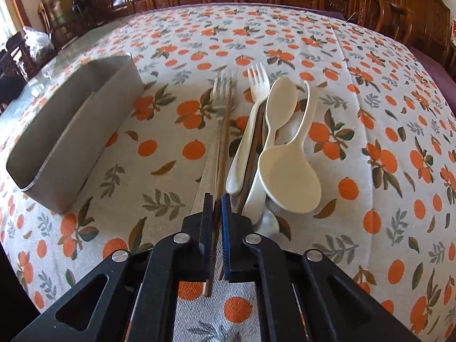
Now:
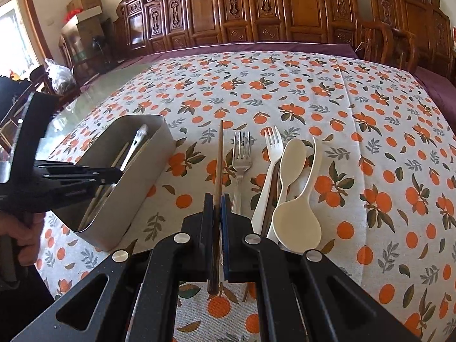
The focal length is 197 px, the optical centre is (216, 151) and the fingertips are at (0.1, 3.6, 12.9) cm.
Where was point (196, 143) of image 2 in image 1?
[168, 85]
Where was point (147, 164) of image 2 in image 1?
[108, 108]
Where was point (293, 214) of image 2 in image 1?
[284, 164]
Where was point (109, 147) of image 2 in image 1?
[73, 97]
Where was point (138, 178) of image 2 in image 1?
[95, 124]
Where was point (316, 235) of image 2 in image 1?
[314, 193]
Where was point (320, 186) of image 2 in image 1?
[315, 134]
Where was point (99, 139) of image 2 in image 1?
[60, 89]
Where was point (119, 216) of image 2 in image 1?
[73, 170]
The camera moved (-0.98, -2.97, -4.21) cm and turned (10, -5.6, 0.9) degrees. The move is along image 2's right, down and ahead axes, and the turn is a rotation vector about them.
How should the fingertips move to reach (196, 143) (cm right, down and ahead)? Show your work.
Same point in image 1: (168, 85)
Lens distortion: too large to triangulate
Estimated depth ≈ 30.4 cm
Right of the camera = (x - centre x) * depth / focal length = (196 - 216) * 30.4 / 197 = -3.1 cm
Down from the camera = (y - centre y) * depth / focal length = (143 - 151) * 30.4 / 197 = -1.2 cm
From the fingertips = (right, down, depth) - fingertips = (-3.1, -1.2, 30.4) - (0.1, 3.6, 12.9) = (-3.2, -4.8, 17.5) cm
Between the fingers? no
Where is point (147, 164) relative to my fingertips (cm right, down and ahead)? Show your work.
Same point in image 1: (108, 108)
Lens distortion: too large to triangulate
Estimated depth ≈ 24.3 cm
Right of the camera ≈ -8.9 cm
Down from the camera ≈ 1.7 cm
From the fingertips = (right, down, depth) - fingertips = (-8.9, 1.7, 24.3) - (0.1, 3.6, 12.9) = (-9.0, -1.9, 11.4) cm
Between the fingers? no
